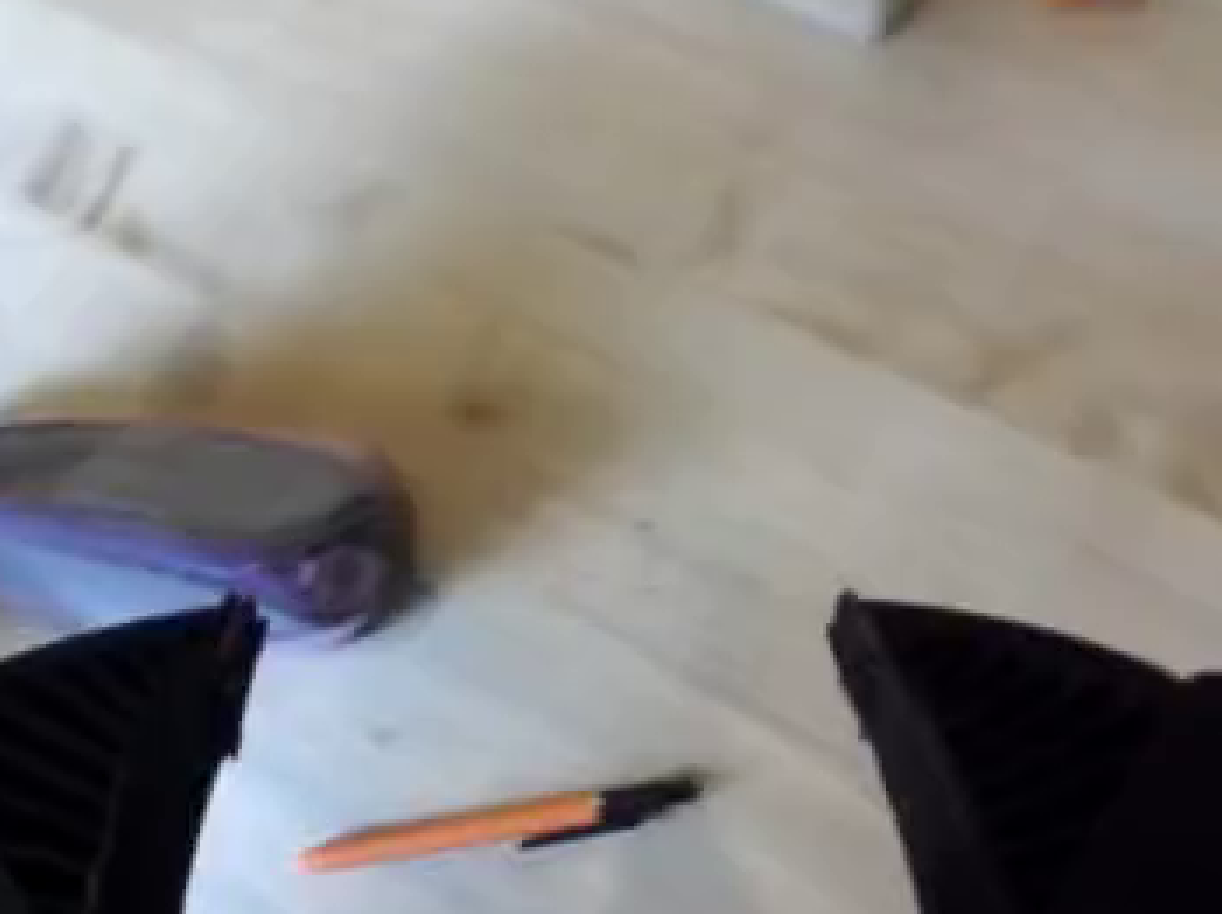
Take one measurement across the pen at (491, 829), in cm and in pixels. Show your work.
Real span ~ 14.7 cm
Edges: (299, 865), (702, 791)
Span in the image = sqrt((702 - 299)**2 + (865 - 791)**2) = 410 px
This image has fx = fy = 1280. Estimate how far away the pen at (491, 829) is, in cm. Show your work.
Depth = focal length * real span / span in the image = 1280 * 14.7 / 410 = 45.9 cm
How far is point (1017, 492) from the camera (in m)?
0.447
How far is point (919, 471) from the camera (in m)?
0.452
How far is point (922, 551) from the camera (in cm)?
44.4
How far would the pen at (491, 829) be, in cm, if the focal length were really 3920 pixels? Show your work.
Depth = focal length * real span / span in the image = 3920 * 14.7 / 410 = 140.5 cm
